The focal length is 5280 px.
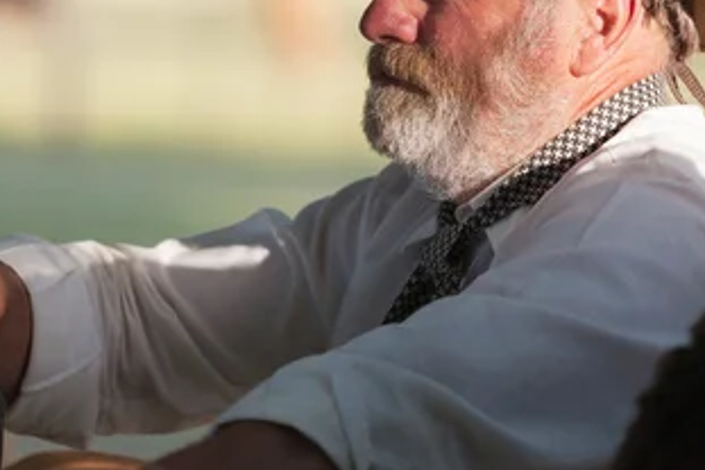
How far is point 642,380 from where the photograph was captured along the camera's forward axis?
177 inches

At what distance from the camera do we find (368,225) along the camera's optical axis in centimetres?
576

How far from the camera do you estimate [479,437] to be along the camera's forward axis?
425 cm

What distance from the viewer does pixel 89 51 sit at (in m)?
38.1

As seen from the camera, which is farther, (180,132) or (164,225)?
(180,132)

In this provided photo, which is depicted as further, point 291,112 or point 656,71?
point 291,112

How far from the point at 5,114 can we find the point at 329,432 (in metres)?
33.6

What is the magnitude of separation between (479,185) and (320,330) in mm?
583

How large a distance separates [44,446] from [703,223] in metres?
3.68

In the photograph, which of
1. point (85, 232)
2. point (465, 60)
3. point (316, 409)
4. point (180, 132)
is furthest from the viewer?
point (180, 132)

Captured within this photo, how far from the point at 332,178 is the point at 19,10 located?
205 inches

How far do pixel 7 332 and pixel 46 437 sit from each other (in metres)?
0.27

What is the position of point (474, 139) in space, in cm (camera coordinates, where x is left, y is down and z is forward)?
(-12, -10, 532)

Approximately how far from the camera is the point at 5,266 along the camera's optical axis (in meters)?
5.37

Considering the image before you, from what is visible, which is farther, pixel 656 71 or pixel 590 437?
pixel 656 71

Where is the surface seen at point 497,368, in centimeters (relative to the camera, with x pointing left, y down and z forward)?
(-12, 11, 432)

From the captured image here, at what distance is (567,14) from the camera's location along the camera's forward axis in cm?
543

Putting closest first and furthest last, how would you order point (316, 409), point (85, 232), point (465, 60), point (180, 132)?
point (316, 409) → point (465, 60) → point (85, 232) → point (180, 132)

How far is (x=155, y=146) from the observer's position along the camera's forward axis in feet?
119

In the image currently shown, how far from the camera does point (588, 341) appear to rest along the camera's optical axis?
445 cm

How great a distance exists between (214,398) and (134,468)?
2167 mm

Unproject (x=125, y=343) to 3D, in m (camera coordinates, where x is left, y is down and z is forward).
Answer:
(0.24, 0.12, 5.69)

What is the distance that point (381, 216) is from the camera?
5771 mm
